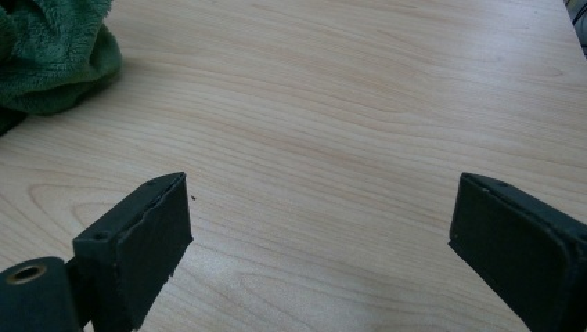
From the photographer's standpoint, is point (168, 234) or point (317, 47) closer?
point (168, 234)

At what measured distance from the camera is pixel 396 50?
232 millimetres

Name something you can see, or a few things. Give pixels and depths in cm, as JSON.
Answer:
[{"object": "cloth", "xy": [49, 56], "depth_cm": 15.5}]

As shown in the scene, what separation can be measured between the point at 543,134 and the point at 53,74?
280mm

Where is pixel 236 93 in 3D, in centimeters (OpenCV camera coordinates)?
(-3.7, -4.7, 19.6)

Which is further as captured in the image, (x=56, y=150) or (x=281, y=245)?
(x=56, y=150)

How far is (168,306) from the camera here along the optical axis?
118 millimetres

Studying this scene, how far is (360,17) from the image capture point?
0.262 m

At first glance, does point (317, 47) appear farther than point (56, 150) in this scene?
Yes

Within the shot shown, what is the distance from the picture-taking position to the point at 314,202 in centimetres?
14.8

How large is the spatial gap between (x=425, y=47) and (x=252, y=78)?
13.9 centimetres

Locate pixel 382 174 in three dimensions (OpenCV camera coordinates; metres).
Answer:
(0.048, 0.005, 0.160)

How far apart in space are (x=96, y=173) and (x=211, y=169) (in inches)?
2.32

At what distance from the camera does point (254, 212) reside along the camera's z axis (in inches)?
5.67

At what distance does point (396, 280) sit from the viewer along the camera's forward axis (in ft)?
0.415

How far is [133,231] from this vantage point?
0.183ft

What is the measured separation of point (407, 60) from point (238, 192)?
16.4cm

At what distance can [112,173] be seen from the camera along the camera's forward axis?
0.155 meters
